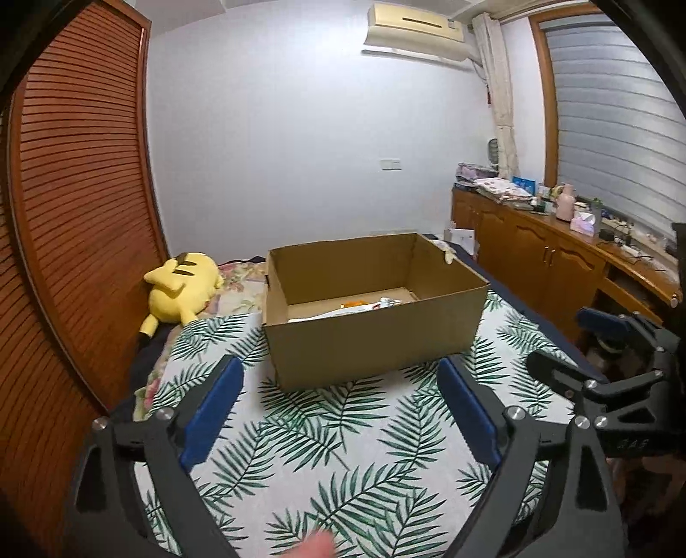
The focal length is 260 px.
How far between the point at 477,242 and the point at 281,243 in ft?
5.244

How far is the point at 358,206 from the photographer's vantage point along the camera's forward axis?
2.087m

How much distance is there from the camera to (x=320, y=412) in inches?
12.09

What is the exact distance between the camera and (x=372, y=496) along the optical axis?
204 mm

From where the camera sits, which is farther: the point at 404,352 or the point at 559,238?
the point at 559,238

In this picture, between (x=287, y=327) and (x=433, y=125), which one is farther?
(x=433, y=125)

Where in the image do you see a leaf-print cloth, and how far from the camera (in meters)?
(343,429), 0.284 meters

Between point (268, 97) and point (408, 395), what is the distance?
2039 millimetres

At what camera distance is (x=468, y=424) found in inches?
3.14

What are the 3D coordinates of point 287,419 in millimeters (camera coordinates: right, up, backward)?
(-69, -170, -298)

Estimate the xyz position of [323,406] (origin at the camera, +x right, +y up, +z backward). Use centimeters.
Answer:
(-2.4, -15.7, -31.6)

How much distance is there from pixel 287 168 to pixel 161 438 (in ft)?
6.668

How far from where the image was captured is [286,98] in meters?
1.555

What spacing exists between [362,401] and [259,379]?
0.155 meters

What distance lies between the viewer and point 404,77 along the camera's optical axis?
1.593m

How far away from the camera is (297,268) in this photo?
500 mm

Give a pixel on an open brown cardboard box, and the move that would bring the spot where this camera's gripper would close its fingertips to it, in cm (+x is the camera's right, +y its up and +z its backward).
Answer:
(373, 344), offset (4.0, -3.9, -19.0)

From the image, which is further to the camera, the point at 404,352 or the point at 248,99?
the point at 248,99

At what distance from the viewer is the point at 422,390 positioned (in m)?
0.329
